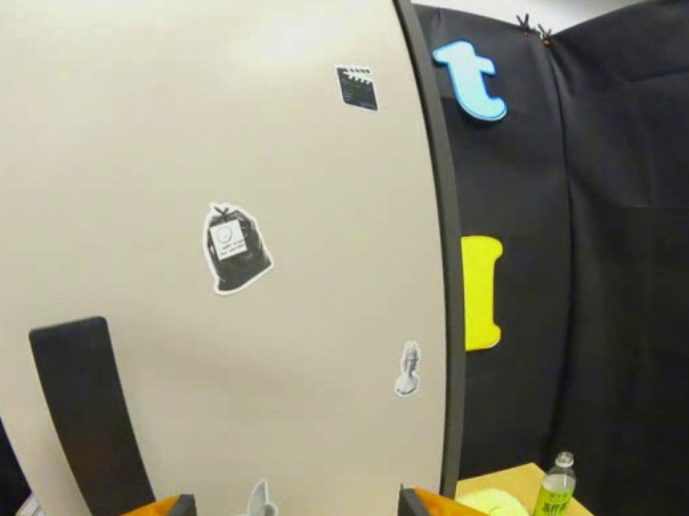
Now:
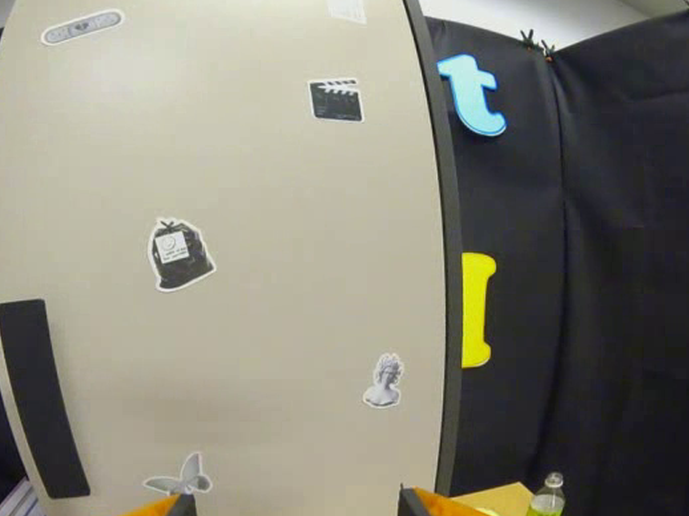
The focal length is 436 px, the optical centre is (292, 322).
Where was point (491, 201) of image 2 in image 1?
[494, 184]
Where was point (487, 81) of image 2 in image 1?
[485, 67]
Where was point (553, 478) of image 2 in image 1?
[564, 457]
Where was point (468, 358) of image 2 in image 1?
[474, 340]
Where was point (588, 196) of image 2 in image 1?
[591, 177]
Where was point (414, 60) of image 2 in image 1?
[405, 50]
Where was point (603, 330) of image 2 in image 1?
[611, 310]
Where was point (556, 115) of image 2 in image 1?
[556, 98]
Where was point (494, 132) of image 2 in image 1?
[494, 116]
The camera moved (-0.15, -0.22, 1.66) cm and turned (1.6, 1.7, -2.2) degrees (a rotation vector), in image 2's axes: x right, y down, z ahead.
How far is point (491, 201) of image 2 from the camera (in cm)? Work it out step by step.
Same point in image 1: (494, 184)
Lens distortion: too large to triangulate
Estimated depth ≈ 87.1 cm
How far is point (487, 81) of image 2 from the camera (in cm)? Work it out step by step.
Same point in image 1: (485, 67)
Lens distortion: too large to triangulate
Estimated depth ≈ 81.3 cm
